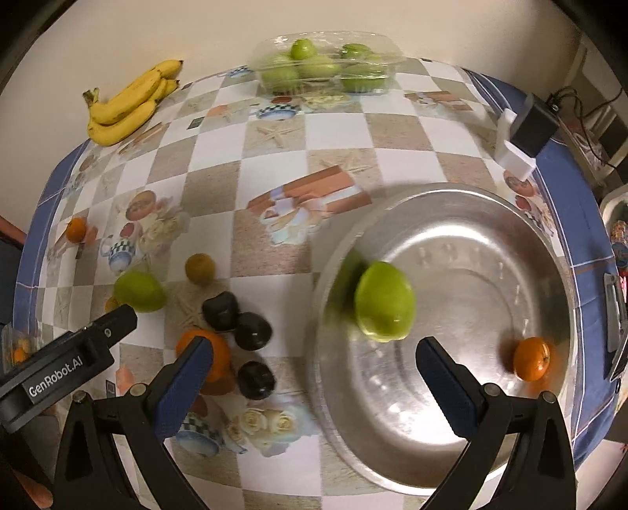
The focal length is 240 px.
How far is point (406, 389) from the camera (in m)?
0.151
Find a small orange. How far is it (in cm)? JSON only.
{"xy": [221, 367], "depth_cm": 14.6}
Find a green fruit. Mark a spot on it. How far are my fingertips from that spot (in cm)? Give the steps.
Where the fingertips would meet: at (314, 336), depth ≈ 12.9 cm
Green fruit: at (384, 300), depth ≈ 14.1 cm
Forward = object depth − fingertip depth = 14.1 − 12.9 = 1.2 cm
Right of the fingertips ≈ 4.2 cm
Down from the fingertips ≈ -1.8 cm
Total distance = √(forward² + right² + down²) = √(1.2² + 4.2² + (-1.8)²) = 4.7 cm
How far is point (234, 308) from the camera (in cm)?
16.3
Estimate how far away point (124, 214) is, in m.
0.224
